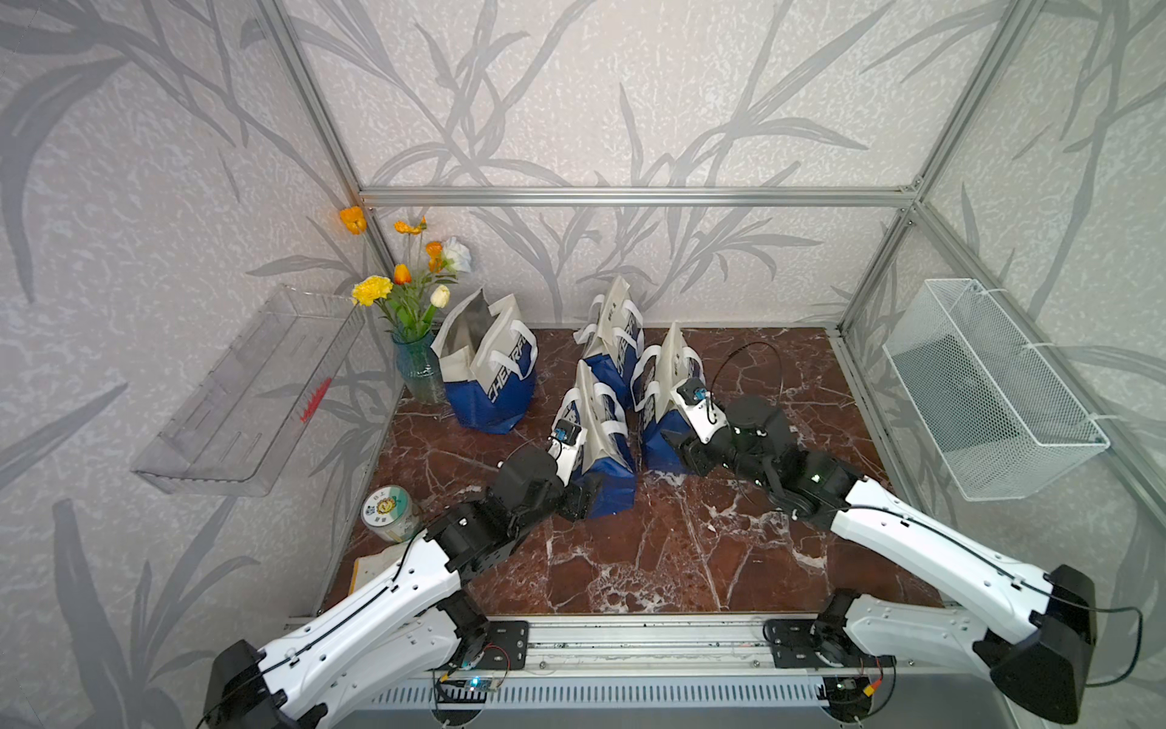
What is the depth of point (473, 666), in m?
0.72
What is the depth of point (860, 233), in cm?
105.7
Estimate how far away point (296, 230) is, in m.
0.81
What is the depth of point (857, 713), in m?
0.71
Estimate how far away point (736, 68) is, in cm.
80.0
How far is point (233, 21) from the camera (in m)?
0.67
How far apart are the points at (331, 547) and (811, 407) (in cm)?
108.5
